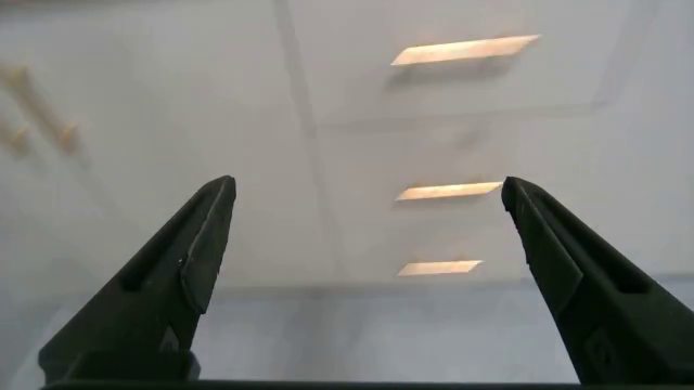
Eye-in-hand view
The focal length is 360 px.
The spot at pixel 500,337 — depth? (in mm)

787 millimetres.

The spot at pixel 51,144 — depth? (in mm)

537 millimetres.

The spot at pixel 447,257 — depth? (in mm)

754 millimetres.

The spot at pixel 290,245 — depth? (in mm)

725 millimetres.

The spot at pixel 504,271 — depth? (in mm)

801 millimetres.

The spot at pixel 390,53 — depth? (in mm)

443 millimetres.

